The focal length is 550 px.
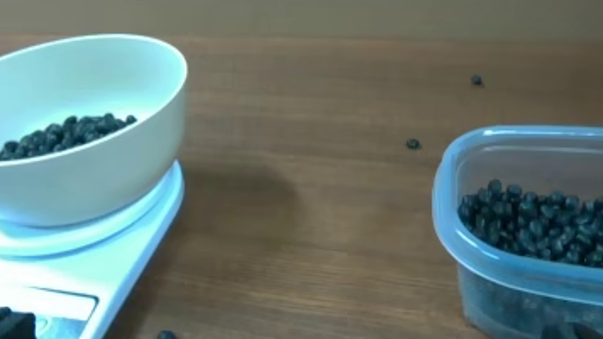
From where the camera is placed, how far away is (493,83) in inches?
20.18

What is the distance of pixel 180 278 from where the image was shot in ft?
1.130

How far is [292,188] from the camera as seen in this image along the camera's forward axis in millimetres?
409

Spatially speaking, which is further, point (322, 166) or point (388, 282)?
point (322, 166)

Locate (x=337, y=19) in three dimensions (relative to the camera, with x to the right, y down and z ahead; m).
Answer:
(0.041, -0.168, 0.609)

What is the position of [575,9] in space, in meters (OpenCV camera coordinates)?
(0.274, -0.161, 0.548)

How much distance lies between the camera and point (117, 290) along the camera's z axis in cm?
31.1

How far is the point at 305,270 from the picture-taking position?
1.129 ft

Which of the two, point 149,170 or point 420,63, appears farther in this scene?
point 420,63

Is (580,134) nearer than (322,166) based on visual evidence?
Yes

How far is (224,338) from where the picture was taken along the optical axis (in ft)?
1.009

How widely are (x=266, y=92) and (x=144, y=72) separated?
0.504 ft

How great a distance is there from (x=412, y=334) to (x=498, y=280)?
0.075 metres

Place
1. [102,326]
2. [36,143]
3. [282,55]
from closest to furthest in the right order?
[102,326], [36,143], [282,55]

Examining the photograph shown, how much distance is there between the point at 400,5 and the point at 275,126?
0.707ft

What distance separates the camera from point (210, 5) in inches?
24.90

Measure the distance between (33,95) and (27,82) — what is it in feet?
0.035

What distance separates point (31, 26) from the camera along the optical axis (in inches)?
27.78

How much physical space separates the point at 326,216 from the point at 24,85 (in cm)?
24.1

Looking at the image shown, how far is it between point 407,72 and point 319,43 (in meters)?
0.120

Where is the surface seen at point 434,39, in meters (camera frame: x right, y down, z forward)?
(0.145, -0.142, 0.597)

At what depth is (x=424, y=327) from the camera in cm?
30.4

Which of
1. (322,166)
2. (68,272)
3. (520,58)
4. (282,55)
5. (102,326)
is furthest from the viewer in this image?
(282,55)
